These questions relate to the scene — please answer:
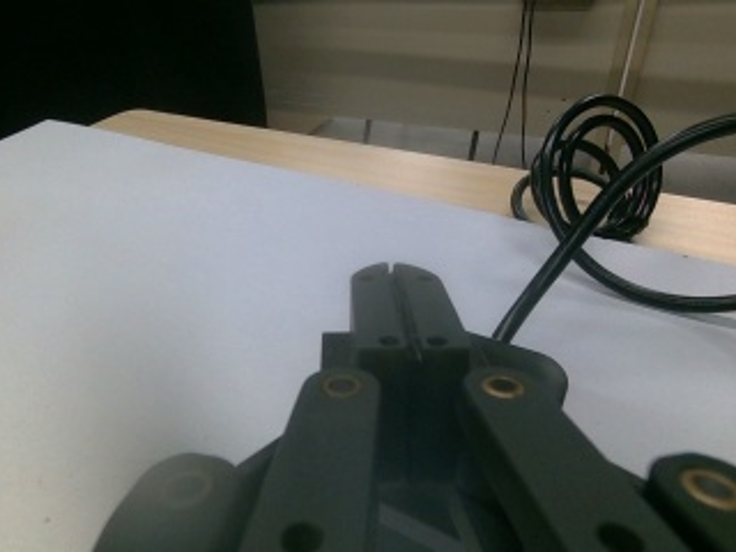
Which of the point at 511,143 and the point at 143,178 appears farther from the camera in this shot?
the point at 511,143

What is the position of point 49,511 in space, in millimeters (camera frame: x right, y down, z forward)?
(-114, 85, 174)

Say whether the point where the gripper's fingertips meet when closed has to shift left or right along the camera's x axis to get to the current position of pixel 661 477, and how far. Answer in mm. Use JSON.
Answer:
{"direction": "right", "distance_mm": 28}

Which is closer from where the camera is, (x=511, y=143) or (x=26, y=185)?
(x=26, y=185)

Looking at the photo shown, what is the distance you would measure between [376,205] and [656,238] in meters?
0.171

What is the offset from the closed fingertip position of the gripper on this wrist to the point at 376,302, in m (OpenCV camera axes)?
(-0.002, -0.001, -0.013)

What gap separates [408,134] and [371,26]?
32.1 centimetres

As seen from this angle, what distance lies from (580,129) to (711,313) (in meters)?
0.116

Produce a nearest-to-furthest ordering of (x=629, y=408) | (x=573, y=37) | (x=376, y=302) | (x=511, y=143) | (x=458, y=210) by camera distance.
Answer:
(x=376, y=302), (x=629, y=408), (x=458, y=210), (x=573, y=37), (x=511, y=143)

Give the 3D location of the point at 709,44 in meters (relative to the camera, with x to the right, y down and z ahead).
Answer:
(0.729, -0.494, 1.092)

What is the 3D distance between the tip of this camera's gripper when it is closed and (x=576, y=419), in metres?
0.118

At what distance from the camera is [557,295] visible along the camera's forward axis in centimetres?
24.4

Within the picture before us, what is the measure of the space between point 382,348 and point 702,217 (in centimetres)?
32.2

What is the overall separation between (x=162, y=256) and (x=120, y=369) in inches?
3.52

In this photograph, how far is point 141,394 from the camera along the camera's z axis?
0.700ft

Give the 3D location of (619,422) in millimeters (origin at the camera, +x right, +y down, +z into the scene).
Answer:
(93, 54, 189)

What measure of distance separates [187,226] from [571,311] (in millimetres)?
233

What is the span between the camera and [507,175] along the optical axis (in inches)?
15.05

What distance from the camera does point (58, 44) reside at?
0.834 metres

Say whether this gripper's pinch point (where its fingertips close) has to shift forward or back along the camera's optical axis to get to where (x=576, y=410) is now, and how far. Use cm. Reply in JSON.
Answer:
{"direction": "forward", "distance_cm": 8.2}

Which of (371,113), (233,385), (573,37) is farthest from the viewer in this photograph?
(371,113)

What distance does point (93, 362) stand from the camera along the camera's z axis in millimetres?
231

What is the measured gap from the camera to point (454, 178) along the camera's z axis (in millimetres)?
386

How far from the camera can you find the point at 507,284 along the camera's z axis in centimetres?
25.3

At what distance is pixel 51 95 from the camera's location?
83.9 centimetres

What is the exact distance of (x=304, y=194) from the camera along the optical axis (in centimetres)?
34.2
